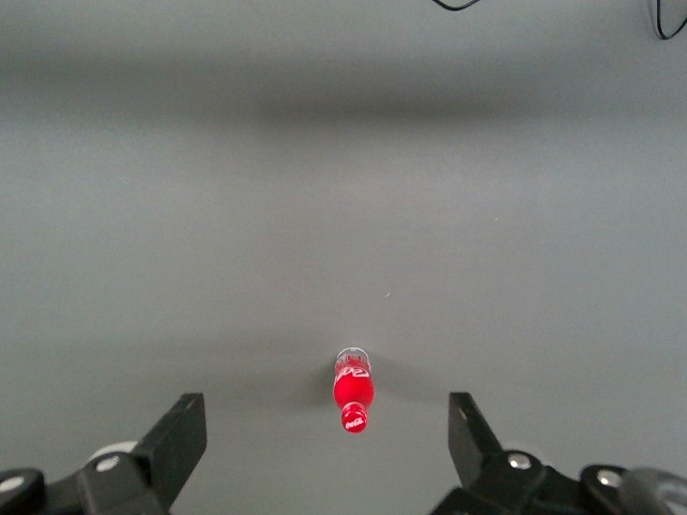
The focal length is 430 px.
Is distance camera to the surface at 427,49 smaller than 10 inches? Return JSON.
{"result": false}

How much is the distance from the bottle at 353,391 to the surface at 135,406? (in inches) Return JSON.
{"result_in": 13.4}

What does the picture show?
A small red bottle-shaped object with white lettering lies on a plain grey surface, with black gripper fingers at the bottom and bits of black cable at the top.

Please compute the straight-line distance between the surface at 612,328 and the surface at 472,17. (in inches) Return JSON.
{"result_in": 19.2}

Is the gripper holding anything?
No, the gripper is open and isn't holding anything.

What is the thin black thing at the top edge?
It looks like a piece of cable.

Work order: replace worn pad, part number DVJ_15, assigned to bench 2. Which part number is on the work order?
DVJ_15

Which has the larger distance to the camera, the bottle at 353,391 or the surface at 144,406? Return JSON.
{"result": "surface at 144,406"}

